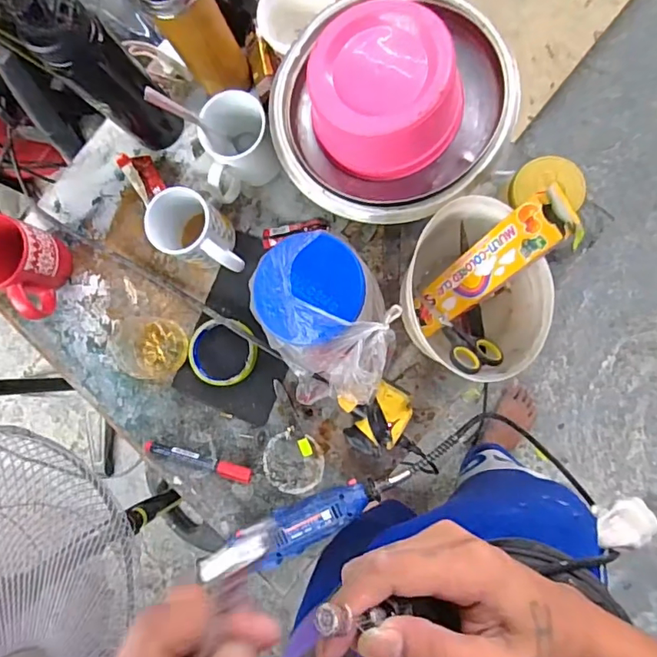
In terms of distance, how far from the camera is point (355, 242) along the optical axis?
65.2cm

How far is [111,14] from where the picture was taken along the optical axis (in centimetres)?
76.4

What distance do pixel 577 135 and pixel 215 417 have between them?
121.6 cm

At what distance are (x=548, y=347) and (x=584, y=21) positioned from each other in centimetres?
84.8

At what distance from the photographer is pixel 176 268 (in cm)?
68.9

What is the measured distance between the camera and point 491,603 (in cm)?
22.6

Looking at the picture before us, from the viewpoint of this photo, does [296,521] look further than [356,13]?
Yes

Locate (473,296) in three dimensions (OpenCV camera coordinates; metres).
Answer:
(0.151, -0.034, 0.528)

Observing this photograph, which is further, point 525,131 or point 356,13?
point 525,131

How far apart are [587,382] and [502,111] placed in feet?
3.21

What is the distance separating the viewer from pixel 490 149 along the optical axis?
1.686ft

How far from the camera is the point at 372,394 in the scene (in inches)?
22.84

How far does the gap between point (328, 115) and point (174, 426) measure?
0.43m

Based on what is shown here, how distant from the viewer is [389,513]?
1.27 m

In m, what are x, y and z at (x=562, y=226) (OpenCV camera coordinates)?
(0.201, -0.088, 0.438)

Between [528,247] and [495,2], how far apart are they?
1212 millimetres

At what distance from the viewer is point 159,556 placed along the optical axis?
1440 mm

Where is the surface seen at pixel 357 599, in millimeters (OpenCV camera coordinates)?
(12, 116, 217)

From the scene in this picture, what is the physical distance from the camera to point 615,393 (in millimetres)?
1279

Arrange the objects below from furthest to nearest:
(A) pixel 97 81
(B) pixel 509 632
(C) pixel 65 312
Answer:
(C) pixel 65 312
(A) pixel 97 81
(B) pixel 509 632

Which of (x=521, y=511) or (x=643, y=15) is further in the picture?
(x=643, y=15)

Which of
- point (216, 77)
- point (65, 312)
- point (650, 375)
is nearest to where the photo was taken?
point (216, 77)

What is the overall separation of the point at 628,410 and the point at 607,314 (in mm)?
246
